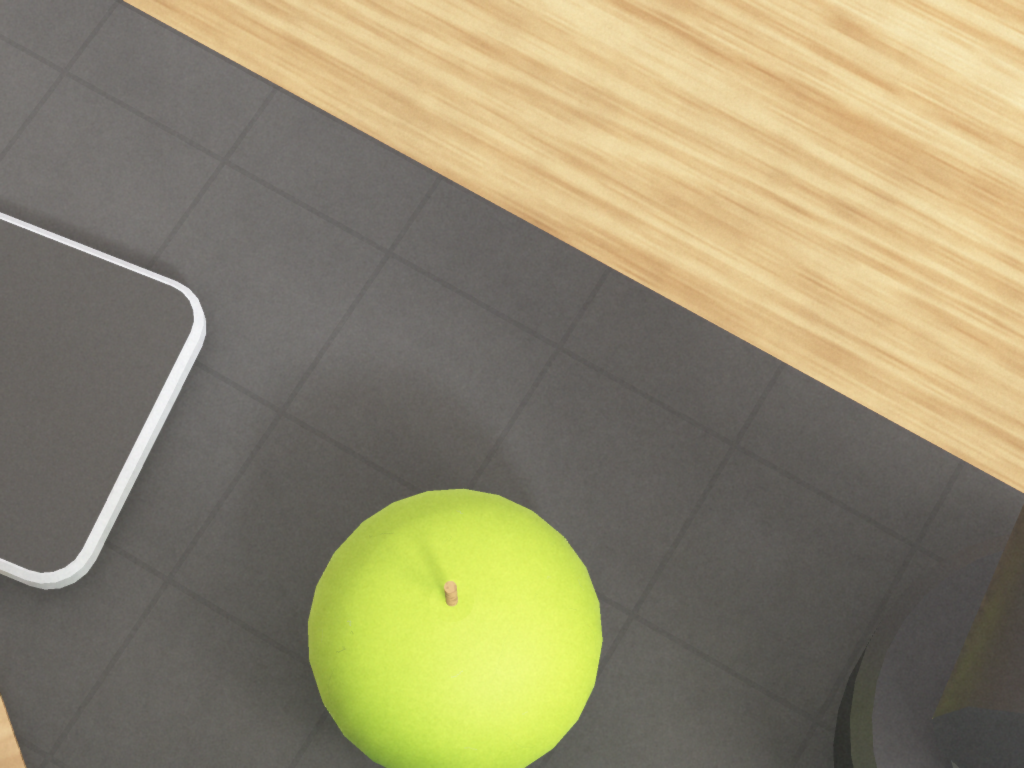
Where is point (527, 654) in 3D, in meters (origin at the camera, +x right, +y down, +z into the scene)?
(0.003, 0.054, 0.463)

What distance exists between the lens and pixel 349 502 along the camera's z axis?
530mm

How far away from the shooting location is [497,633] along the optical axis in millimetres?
462

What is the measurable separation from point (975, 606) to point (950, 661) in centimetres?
1.3

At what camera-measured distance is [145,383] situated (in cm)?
52.9

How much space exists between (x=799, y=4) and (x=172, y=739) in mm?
912

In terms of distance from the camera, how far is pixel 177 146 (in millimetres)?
561

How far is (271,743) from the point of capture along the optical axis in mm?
510

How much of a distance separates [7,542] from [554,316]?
136 millimetres

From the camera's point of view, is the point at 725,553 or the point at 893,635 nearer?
the point at 893,635

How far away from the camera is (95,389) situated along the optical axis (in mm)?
528

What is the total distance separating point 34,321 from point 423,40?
0.820m

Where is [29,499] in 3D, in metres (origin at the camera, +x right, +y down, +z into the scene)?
(-0.108, 0.026, 0.519)

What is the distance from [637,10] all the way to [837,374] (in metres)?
0.248

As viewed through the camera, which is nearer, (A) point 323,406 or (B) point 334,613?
(B) point 334,613

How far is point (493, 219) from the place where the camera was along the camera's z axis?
21.83 inches

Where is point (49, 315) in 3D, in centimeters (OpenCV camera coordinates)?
(-10.7, -1.6, 53.5)

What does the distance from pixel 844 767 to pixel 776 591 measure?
0.049 metres

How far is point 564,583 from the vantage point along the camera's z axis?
0.473 meters

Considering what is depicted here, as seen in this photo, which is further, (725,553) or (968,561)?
(725,553)

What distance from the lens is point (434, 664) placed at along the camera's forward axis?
46.0 cm
